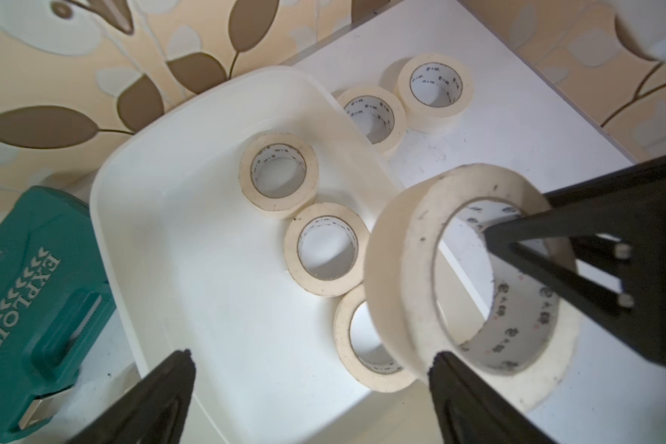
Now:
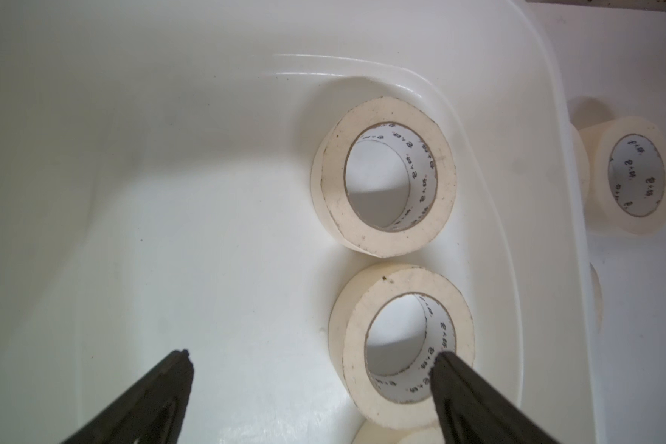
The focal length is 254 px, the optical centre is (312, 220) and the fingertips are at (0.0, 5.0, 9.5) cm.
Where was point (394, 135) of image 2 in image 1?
[276, 151]
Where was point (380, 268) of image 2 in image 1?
[293, 217]
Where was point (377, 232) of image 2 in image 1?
[281, 199]
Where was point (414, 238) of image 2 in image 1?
[303, 192]
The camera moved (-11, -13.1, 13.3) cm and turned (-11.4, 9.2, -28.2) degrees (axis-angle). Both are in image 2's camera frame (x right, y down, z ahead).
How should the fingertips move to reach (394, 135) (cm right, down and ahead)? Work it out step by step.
Match in image 1: (276, 151)
Lens distortion: small
Corrected for the turn = (276, 151) rotated by (11.4, -9.2, 28.2) degrees = (285, 71)
Disparity in x = 285 − 394 = -109 px
Pixels from centre = 285 − 312 = -27 px
Depth = (focal length × move right − pixels from centre × move ahead) ÷ disparity = (254 × (-11) − (-27) × 13.3) ÷ (-109) = (-2794 − (-359.1)) ÷ (-109) = -2434.9 ÷ (-109) = 22.3 cm
Right of the camera ≈ 7.2 cm
Down from the camera ≈ -7.0 cm
From the fingertips = (right, down, depth) − fingertips = (7.2, -7.0, 22.3) − (0.0, 5.0, 9.5) = (7.2, -12.0, 12.8) cm
If I closed now, would that point be between the fingertips? no
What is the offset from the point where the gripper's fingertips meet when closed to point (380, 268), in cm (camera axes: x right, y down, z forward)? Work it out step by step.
Match in image 1: (293, 217)
Lens distortion: small
Corrected for the turn = (293, 217) rotated by (11.4, -9.2, 28.2) degrees = (268, 148)
Disparity in y = 148 − 268 = -120 px
Pixels from centre = 148 − 220 = -72 px
Depth = (focal length × move down − pixels from centre × move ahead) ÷ disparity = (254 × (-13.1) − (-72) × 13.3) ÷ (-120) = (-3327.4 − (-957.6)) ÷ (-120) = -2369.8 ÷ (-120) = 19.7 cm
Right of the camera ≈ 5.3 cm
Down from the camera ≈ 3.5 cm
From the fingertips = (right, down, depth) − fingertips = (5.3, 3.5, 19.7) − (0.0, 5.0, 9.5) = (5.3, -1.5, 10.2) cm
If I closed now, would that point be between the fingertips? no
